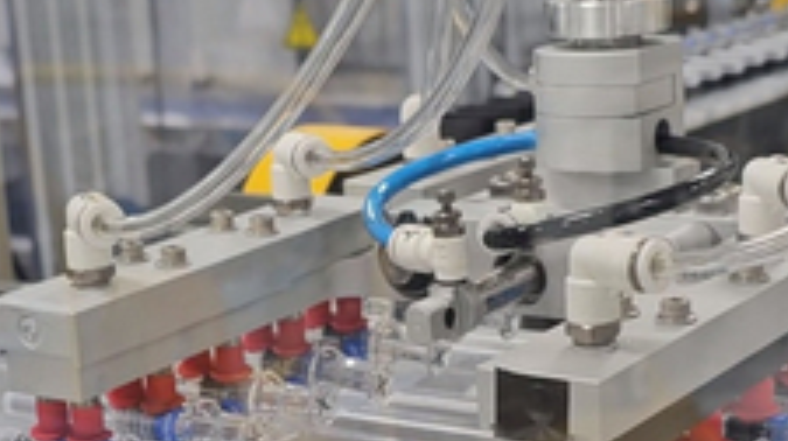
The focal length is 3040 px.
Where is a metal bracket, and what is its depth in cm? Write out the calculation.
Location: (176, 302)
Edges: (5, 358), (365, 236)
Apparent size = sqrt((365 - 5)**2 + (358 - 236)**2) = 380 px
True size ~ 12.0 cm
Distance from the camera = focal length * true size / apparent size = 3040 * 12.0 / 380 = 96.0 cm
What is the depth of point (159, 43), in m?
2.239
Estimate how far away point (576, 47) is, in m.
0.974
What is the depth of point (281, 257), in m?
1.007
